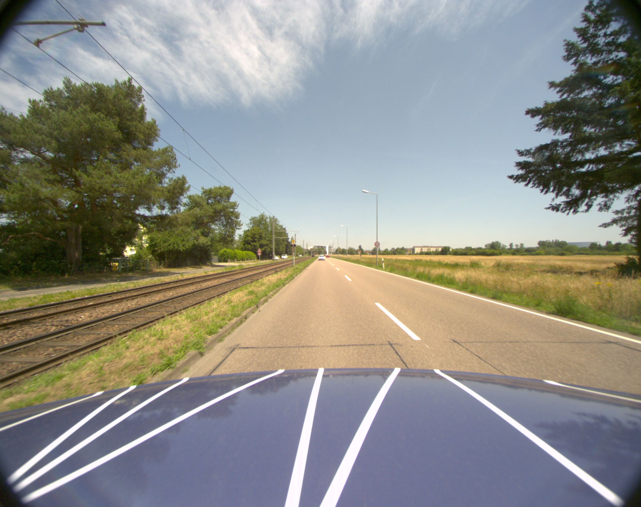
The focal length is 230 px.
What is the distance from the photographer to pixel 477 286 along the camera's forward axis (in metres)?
10.2

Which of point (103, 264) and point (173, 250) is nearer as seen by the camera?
point (103, 264)

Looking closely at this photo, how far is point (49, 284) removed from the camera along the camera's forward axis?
14.7m

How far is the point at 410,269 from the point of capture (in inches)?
708

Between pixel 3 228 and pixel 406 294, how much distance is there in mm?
28559

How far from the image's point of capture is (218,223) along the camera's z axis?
33669 mm

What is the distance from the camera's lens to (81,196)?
13391 mm

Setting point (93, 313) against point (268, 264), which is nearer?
point (93, 313)

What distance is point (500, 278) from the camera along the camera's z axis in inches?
364

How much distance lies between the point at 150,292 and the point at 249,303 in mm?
8580

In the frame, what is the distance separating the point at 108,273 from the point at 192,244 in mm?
9337

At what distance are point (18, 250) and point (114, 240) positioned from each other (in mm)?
6554

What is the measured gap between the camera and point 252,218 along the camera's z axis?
79402 mm

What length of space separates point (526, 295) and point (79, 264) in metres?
27.6

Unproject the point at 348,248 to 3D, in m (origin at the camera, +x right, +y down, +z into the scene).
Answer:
(6.48, -1.96, 55.58)

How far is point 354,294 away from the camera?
9.02m

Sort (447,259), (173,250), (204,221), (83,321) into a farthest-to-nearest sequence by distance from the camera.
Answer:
1. (447,259)
2. (204,221)
3. (173,250)
4. (83,321)

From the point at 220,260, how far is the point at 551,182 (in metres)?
52.0

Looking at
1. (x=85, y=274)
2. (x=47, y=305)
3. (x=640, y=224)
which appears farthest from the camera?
(x=85, y=274)

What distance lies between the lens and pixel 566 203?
17226mm

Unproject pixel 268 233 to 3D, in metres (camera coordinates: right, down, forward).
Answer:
(-17.77, -7.70, 75.45)

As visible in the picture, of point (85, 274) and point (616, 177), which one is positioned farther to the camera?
point (85, 274)

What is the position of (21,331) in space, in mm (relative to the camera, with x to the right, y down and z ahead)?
(-7952, 1994, 5961)
